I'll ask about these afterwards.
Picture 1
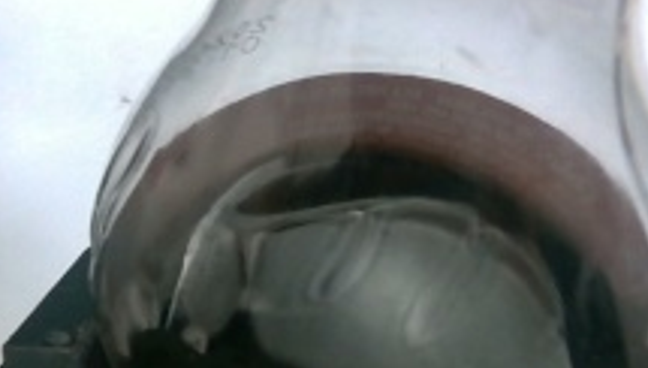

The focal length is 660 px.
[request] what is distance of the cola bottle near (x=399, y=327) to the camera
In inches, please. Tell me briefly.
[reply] Estimated at 2.4 inches.
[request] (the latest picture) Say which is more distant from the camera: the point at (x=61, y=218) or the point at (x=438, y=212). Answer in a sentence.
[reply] The point at (x=61, y=218) is further away.
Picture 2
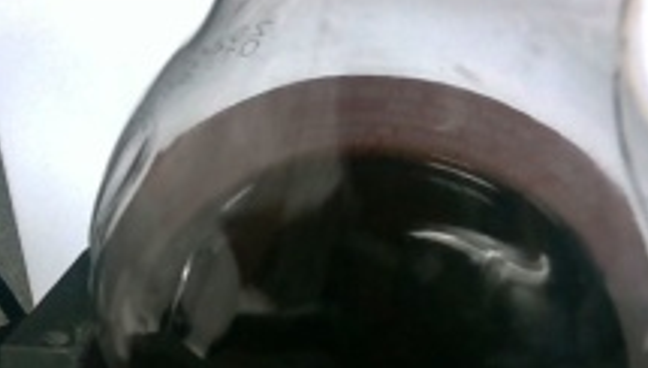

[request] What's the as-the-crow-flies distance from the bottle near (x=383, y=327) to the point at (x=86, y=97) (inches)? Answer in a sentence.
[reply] I'd say 12.4 inches.
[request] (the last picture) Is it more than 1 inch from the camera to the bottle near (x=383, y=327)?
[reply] yep
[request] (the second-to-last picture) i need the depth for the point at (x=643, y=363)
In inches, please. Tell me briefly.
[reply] Looks like 2.6 inches.
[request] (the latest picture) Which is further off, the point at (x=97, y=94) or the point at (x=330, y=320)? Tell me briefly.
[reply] The point at (x=97, y=94), I'd say.
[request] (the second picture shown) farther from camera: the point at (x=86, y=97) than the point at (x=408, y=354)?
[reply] yep
